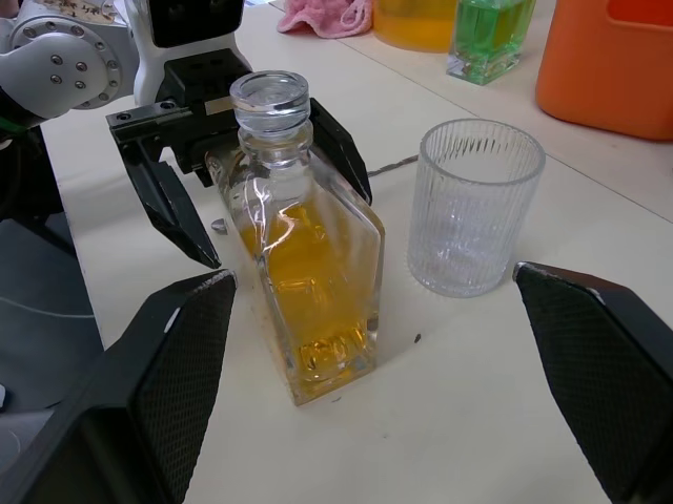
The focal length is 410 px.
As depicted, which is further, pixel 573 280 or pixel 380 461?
pixel 380 461

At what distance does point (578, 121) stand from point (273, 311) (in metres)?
0.387

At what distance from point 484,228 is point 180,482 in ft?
0.659

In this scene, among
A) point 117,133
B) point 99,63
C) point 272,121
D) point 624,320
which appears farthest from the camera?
point 99,63

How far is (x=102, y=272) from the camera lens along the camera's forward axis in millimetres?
292

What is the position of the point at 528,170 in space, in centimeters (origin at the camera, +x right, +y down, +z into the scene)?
(10.9, -4.3, 23.3)

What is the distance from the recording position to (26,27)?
0.217 metres

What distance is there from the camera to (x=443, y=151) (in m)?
0.260

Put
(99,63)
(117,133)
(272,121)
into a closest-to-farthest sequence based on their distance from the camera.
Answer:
(272,121), (117,133), (99,63)

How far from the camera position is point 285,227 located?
0.155m

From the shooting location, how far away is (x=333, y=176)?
0.169 meters

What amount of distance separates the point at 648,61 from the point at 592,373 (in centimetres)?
38.6

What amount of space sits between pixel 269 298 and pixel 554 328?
4.19 inches

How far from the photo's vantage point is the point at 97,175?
375 millimetres

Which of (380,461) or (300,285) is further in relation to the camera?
(380,461)

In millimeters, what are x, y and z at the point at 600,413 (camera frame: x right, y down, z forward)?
(47, 30, 72)

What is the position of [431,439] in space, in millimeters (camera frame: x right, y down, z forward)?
(48, 99, 210)

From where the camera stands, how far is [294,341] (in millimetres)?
187

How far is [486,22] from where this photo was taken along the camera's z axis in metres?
0.442

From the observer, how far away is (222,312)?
0.094 m

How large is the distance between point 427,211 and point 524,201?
0.174ft

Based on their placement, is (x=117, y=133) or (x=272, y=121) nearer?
(x=272, y=121)

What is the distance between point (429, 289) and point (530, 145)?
109 millimetres
